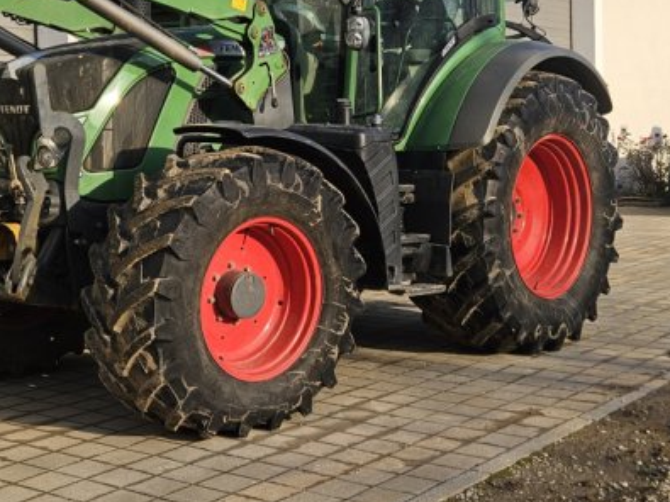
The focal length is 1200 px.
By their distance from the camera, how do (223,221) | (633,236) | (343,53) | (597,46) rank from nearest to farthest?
(223,221) < (343,53) < (633,236) < (597,46)

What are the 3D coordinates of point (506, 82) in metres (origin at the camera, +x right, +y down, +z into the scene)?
(0.93, -0.91, 6.46)

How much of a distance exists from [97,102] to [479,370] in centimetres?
258

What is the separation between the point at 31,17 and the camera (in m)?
5.13

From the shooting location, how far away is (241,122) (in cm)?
583

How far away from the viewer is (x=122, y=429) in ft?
17.6

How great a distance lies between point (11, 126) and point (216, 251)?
1113 mm

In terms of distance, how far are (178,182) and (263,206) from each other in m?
0.40

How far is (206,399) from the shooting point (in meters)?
4.89

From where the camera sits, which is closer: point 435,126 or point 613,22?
point 435,126

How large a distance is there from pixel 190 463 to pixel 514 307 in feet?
7.65

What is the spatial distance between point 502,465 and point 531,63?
271cm

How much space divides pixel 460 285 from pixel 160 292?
87.0 inches

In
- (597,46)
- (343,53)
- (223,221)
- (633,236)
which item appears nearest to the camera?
(223,221)

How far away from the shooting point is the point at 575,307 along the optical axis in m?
7.03

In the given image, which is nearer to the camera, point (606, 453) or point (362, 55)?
point (606, 453)

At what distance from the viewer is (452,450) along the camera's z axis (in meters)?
5.03

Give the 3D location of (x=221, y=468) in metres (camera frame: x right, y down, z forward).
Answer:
(-0.45, 0.86, 4.78)

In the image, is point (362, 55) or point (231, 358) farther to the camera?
point (362, 55)

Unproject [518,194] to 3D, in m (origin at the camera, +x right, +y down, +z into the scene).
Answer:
(1.07, -0.33, 7.00)

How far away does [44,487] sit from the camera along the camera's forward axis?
4.60 metres

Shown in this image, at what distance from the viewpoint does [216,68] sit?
5.77 metres

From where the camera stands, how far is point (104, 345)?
15.5 feet
